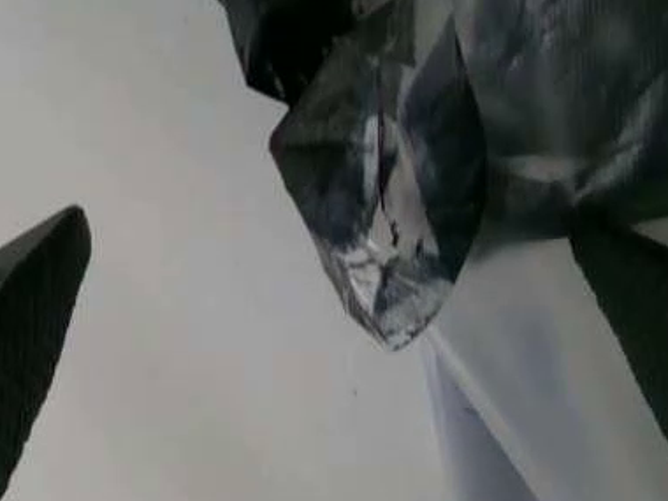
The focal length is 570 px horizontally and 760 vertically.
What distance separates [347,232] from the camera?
13.3 cm

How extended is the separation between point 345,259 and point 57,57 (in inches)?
6.93

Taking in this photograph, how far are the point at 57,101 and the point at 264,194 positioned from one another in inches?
4.60

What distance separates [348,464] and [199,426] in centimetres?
10.2

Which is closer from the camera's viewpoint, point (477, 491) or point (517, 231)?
point (517, 231)

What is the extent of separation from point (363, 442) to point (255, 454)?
78 mm

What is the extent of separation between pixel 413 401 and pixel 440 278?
0.351 feet

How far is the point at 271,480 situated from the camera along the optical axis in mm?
312

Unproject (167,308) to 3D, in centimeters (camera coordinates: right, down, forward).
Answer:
(-8.6, 2.2, 28.7)

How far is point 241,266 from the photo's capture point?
241mm

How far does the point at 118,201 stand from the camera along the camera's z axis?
0.873 feet

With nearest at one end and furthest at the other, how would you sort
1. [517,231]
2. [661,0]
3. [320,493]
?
[661,0]
[517,231]
[320,493]

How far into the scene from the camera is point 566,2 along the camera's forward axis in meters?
0.109

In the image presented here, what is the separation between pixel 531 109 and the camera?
0.118 metres

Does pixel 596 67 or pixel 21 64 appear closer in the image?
pixel 596 67

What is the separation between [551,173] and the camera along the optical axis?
12.3 centimetres

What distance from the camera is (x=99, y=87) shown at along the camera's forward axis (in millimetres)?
234

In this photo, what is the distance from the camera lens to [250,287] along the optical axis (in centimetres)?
24.6

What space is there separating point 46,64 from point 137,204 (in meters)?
0.063

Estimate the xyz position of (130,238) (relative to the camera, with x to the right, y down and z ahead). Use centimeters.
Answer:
(-10.1, -0.5, 27.4)

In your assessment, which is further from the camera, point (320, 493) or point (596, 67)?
point (320, 493)

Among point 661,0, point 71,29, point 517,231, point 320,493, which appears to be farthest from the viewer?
point 320,493

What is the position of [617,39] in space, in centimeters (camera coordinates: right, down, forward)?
(5.1, -2.9, 10.8)
